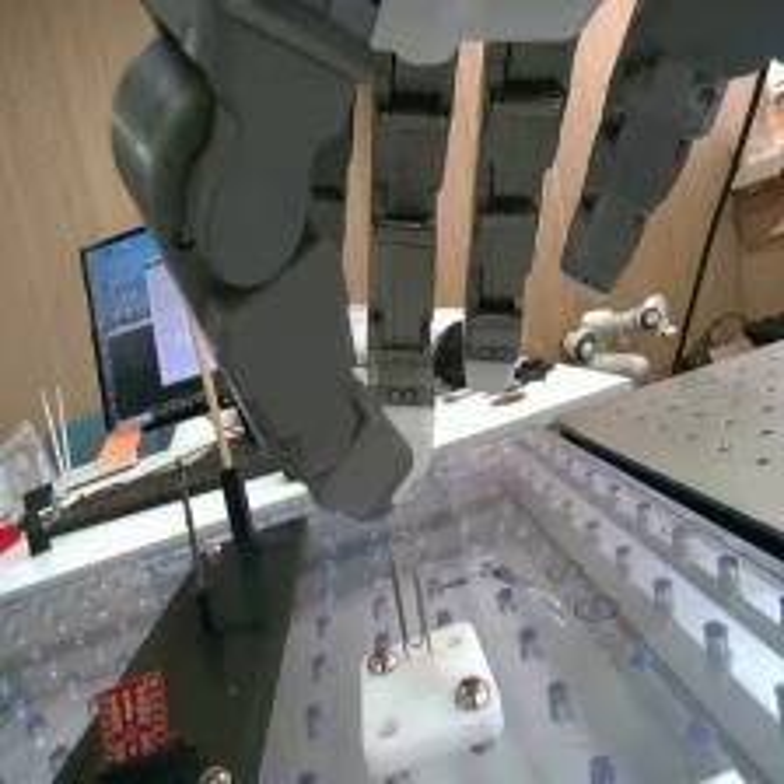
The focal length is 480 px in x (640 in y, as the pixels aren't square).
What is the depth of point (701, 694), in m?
0.13
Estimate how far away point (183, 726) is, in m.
0.16
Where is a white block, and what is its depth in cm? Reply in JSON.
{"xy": [428, 708], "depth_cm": 13.6}
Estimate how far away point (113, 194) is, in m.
2.60
